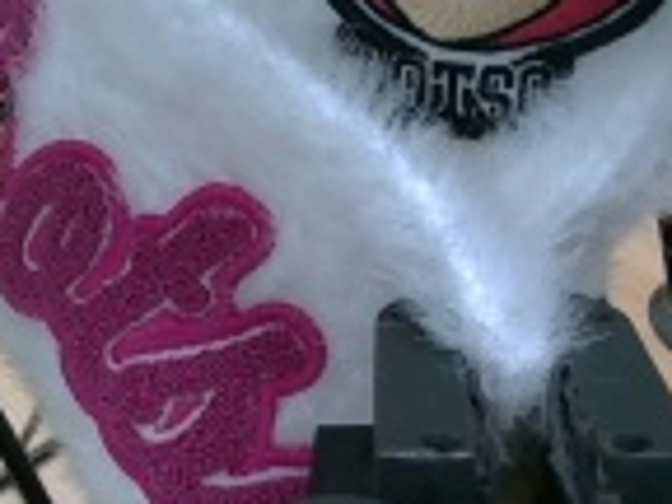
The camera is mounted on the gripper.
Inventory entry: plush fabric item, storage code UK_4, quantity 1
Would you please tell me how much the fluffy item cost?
I'm sorry, but the photo doesn't show what the fluffy item cost.
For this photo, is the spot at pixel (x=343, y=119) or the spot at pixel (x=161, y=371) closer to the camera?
the spot at pixel (x=343, y=119)
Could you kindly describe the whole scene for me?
The photo is a slightly blurry close-up of a fluffy white item with glittery pink lettering on the left and part of a dark-edged emblem at the top. Dark gripper jaws at the bottom meet around the white material, and bits of a tan background show at the edges.
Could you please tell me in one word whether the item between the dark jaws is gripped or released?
Gripped
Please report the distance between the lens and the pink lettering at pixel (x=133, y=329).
0.119 m
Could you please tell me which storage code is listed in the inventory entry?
The storage code listed is UK_4.
